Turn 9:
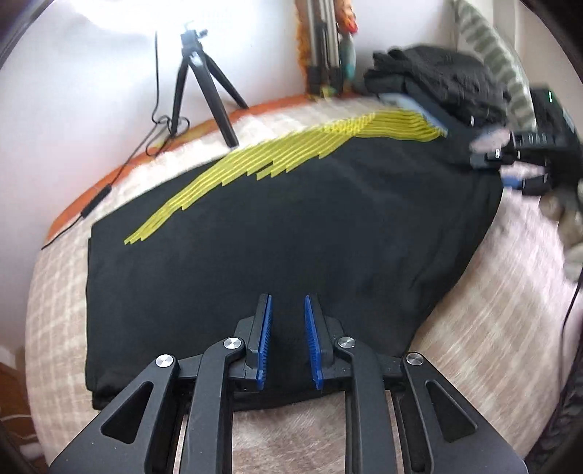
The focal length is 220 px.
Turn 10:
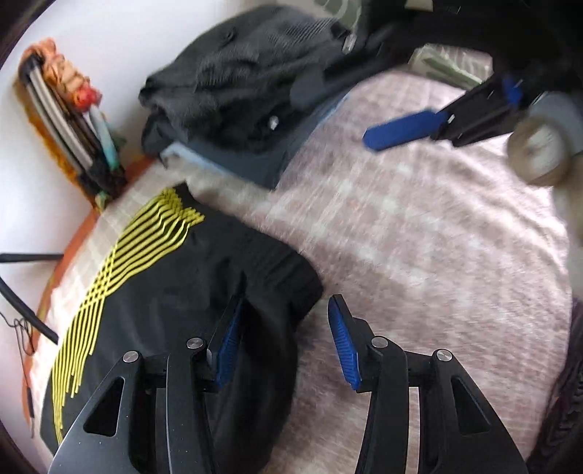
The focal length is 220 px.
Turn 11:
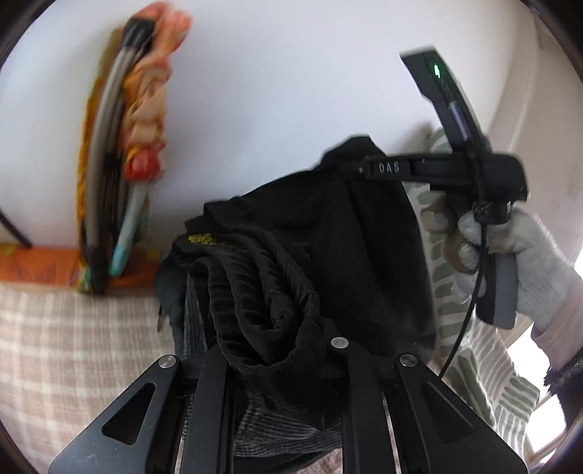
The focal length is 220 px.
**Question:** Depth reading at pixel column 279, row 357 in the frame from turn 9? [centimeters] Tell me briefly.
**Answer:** It's about 11.9 centimetres away.

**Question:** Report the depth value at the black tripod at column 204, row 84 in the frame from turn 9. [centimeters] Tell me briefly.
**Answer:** Around 23.5 centimetres.

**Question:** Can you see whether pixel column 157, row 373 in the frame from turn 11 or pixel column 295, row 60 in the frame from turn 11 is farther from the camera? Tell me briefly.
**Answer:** I'd go with pixel column 295, row 60 in the frame from turn 11.

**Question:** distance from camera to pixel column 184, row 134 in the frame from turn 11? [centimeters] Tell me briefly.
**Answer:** 22.6 centimetres, roughly.

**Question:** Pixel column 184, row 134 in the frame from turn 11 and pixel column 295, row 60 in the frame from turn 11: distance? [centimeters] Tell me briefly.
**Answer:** My estimate is 16.9 centimetres.

